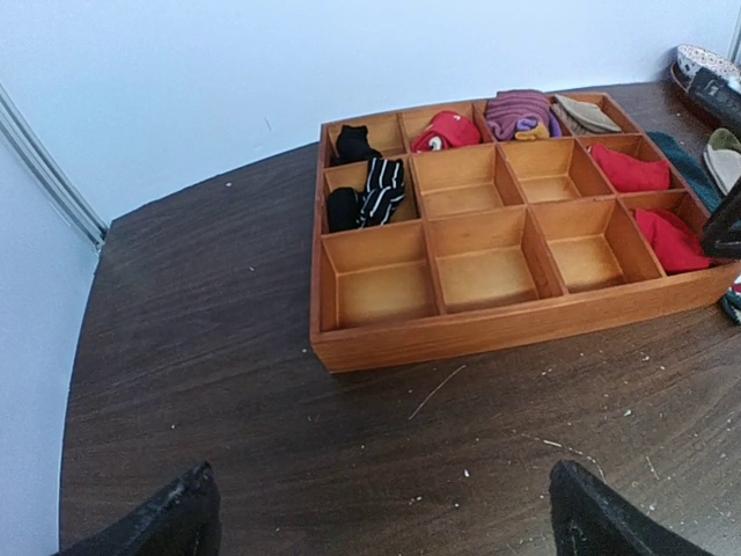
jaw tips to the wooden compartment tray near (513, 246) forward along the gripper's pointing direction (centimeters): 24.5
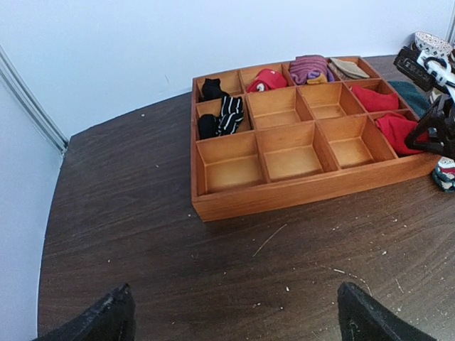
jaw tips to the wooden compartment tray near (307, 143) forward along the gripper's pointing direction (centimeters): 25.5
